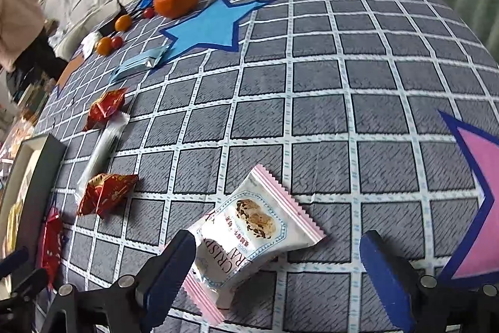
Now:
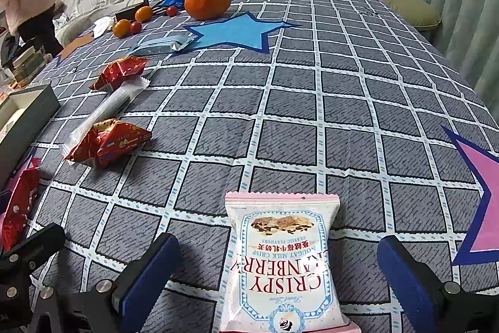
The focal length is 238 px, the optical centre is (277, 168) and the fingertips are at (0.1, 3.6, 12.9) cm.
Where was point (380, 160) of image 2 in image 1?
[353, 176]
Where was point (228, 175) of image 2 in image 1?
[202, 213]
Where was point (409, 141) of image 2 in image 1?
[393, 143]
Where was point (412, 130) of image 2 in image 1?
[398, 126]
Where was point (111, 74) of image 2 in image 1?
[96, 114]
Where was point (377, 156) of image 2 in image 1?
[350, 172]
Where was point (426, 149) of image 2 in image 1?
[414, 151]
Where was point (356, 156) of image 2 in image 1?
[324, 176]
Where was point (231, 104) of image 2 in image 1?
[200, 130]
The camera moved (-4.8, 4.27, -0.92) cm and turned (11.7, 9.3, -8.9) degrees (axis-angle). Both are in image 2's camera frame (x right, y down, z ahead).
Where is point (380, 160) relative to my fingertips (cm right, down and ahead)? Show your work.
In image 1: (353, 176)
Lens distortion: small
With the camera's turn undone = (353, 176) rotated by (-11.7, -9.3, 8.9) degrees = (308, 233)
Shift in y = 233 − 160 = 73 px
Pixels from centre = 233 − 168 = 65 px
Depth = (focal length × move down − pixels from centre × move ahead) ÷ shift = (238 × 4.27 − 65 × (-0.92)) ÷ 73 = (1016.26 − (-59.8)) ÷ 73 = 1076.06 ÷ 73 = 14.7 cm
Right of the camera ≈ 6.8 cm
Down from the camera ≈ -0.5 cm
Offset = (right, down, depth) − fingertips = (6.8, -0.5, 14.7) − (0.1, 3.6, 12.9) = (6.7, -4.1, 1.8) cm
Is that point where the fingertips would close? no
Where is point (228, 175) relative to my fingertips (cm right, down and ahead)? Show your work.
In image 1: (202, 213)
Lens distortion: small
With the camera's turn undone = (202, 213) rotated by (-11.7, -9.3, 8.9) degrees = (140, 254)
Shift in x = 140 − 228 = -88 px
Pixels from centre = 140 − 277 = -137 px
Depth = (focal length × move right − pixels from centre × move ahead) ÷ shift = (238 × (-4.8) − (-137) × (-0.92)) ÷ (-88) = (-1142.4 − 126.04) ÷ (-88) = -1268.44 ÷ (-88) = 14.4 cm
Right of the camera = (x − centre x) × depth ÷ focal length = (228 − 277) × 14.4 ÷ 238 = -3.0 cm
Down from the camera = (y − centre y) × depth ÷ focal length = (175 − 168) × 14.4 ÷ 238 = 0.4 cm
Offset = (right, down, depth) − fingertips = (-3.0, 0.4, 14.4) − (0.1, 3.6, 12.9) = (-3.1, -3.2, 1.5) cm
Is that point where the fingertips would close? no
